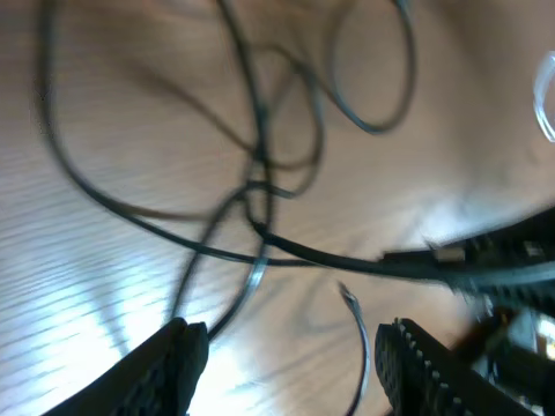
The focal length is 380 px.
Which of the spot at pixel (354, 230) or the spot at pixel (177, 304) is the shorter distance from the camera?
The spot at pixel (177, 304) is closer to the camera.
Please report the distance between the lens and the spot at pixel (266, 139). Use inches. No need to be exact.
10 inches, roughly.
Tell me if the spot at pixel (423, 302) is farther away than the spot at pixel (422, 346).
Yes
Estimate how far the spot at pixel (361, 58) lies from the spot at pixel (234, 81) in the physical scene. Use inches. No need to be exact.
Estimated: 5 inches.
